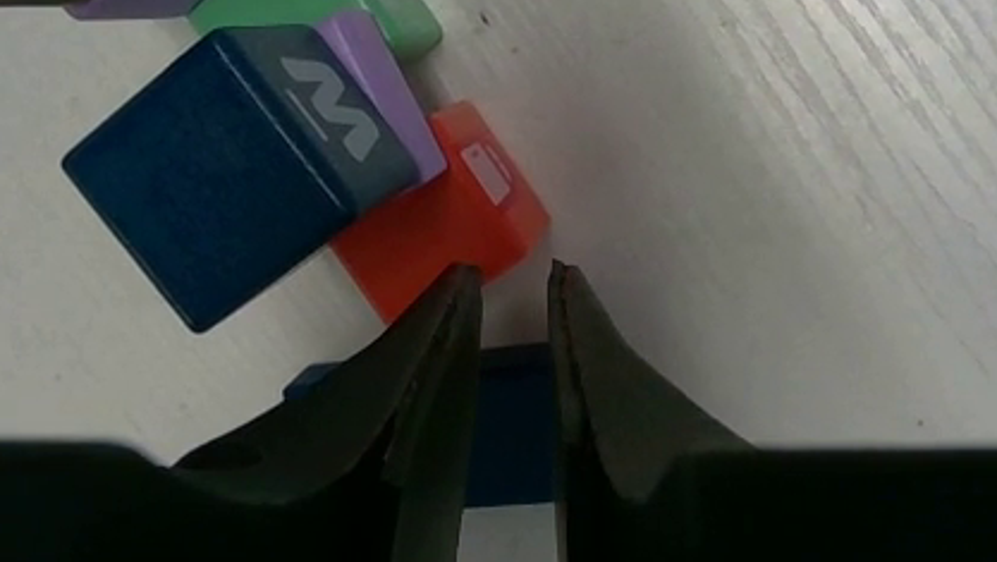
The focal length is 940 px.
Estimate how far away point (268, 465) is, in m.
0.072
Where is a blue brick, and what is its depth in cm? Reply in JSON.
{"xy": [505, 434], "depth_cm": 18.4}
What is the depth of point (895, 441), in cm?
18.7
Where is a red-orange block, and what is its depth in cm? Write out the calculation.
Pixel: (438, 230)
Edges: (352, 275), (515, 161)
Span in pixels = √((515 − 352)² + (275 − 161)²) = 199 px
Physical span ≈ 3.7 cm
Distance = focal length × physical span ÷ span in pixels = 940 × 3.7 ÷ 199 = 17.5 cm
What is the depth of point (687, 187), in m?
0.184
